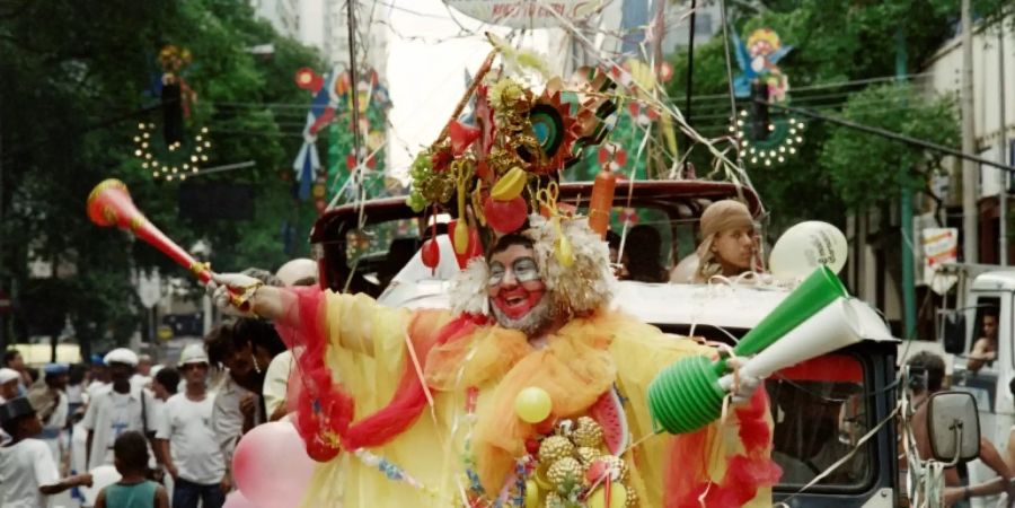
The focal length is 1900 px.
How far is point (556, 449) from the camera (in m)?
5.902
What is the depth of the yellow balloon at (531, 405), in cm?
587.5
